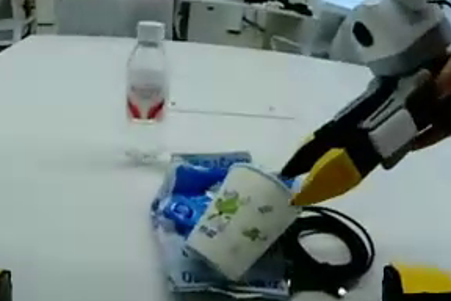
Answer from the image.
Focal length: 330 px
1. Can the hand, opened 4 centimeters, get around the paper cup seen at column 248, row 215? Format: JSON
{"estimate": false}
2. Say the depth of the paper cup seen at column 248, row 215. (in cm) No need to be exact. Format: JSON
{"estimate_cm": 25}
